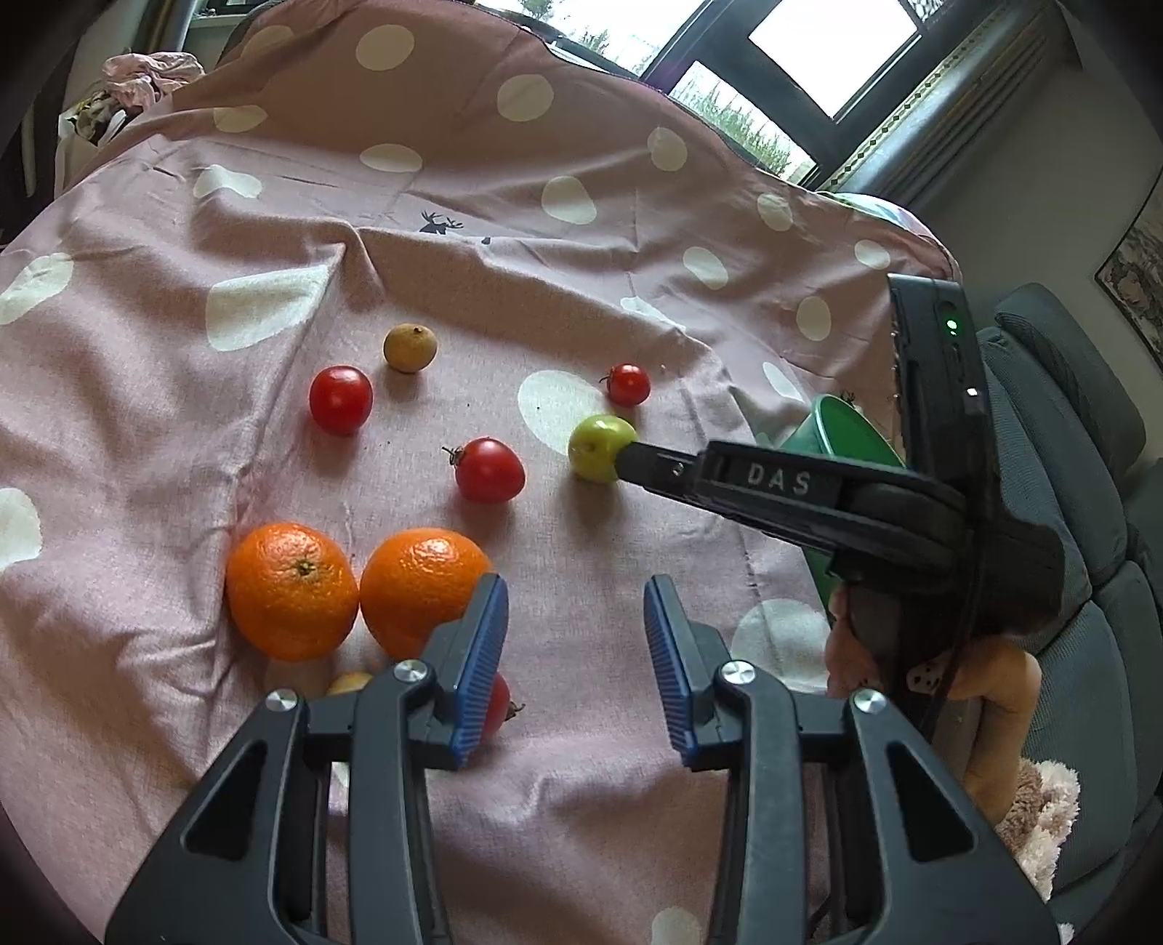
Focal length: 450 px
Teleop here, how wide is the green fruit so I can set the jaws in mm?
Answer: 24
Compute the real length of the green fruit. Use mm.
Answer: 34
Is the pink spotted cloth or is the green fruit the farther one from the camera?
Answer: pink spotted cloth
